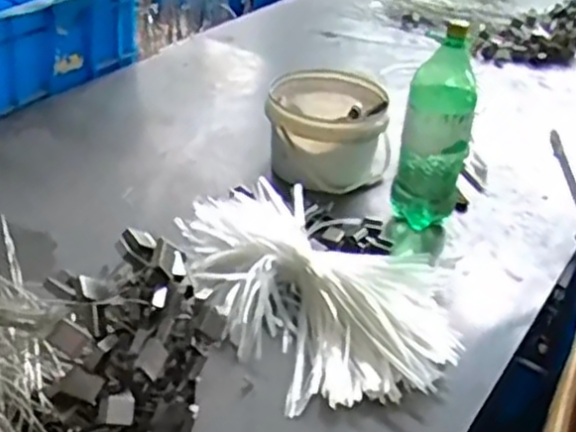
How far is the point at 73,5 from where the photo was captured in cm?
152.6

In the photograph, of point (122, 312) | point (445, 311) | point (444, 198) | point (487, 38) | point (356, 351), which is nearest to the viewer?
point (122, 312)

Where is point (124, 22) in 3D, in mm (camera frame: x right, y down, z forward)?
(-372, -441, 1672)

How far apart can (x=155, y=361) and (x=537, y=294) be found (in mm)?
665

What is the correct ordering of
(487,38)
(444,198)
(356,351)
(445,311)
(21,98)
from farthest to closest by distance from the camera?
(487,38) > (21,98) > (444,198) > (445,311) > (356,351)

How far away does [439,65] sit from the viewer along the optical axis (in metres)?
1.107

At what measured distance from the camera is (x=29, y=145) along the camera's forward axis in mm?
1338

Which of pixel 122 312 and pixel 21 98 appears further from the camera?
pixel 21 98

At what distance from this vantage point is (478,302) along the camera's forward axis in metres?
1.053

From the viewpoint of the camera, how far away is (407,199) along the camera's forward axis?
1.202 m

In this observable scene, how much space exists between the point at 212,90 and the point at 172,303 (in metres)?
1.160

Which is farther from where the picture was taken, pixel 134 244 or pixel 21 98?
pixel 21 98

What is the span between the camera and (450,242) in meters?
1.181

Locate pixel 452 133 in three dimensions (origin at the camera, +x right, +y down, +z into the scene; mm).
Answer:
(247, -124, 1093)

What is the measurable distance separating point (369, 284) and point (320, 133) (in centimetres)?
37.0

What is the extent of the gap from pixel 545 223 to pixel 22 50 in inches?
40.91

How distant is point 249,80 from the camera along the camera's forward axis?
1739mm

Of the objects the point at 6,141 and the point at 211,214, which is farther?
the point at 6,141

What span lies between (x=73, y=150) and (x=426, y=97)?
0.646 m

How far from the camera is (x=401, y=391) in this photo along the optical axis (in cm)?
86.1

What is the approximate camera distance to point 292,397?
856 mm

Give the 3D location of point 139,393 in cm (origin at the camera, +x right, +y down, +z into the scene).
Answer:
(-15.8, 19.0, 78.3)

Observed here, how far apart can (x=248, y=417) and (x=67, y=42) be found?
3.349 ft
